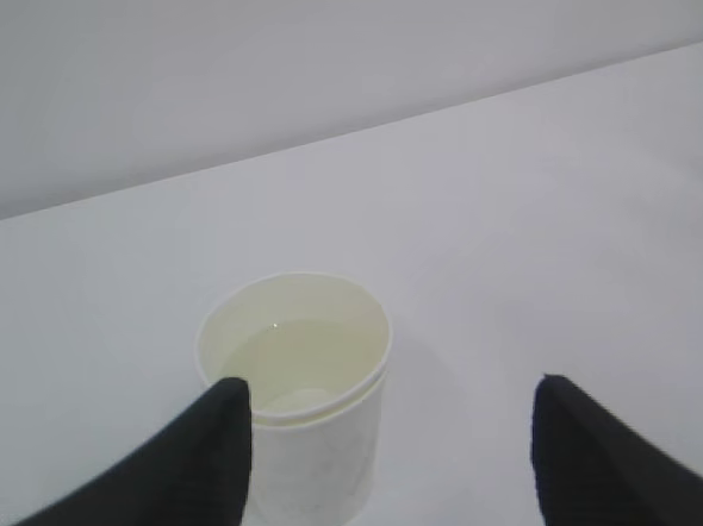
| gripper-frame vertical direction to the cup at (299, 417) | Down. |
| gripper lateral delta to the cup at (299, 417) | 28mm left. |
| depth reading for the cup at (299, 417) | 181mm. |
